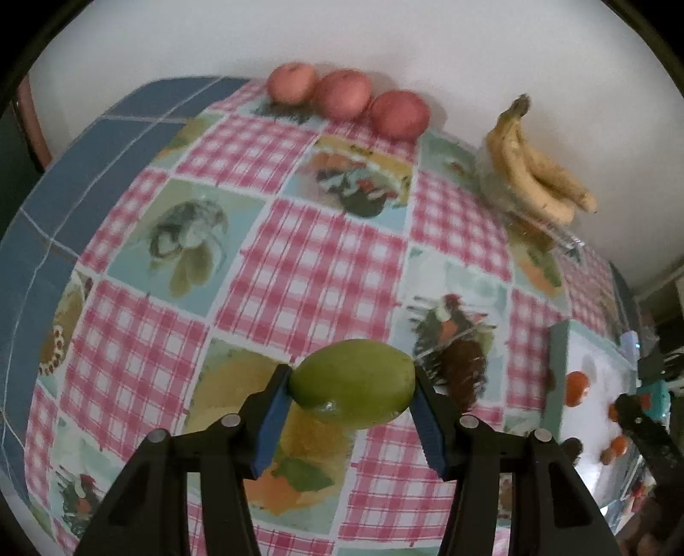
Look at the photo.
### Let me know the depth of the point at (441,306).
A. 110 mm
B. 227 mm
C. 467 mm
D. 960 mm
B.

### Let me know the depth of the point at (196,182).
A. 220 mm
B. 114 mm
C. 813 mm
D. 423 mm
A.

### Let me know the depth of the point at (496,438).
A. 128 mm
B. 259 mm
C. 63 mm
C.

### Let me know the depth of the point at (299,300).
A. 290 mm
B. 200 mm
B.

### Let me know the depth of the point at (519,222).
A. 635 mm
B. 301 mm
B.

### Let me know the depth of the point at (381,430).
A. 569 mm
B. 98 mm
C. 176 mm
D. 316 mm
C.

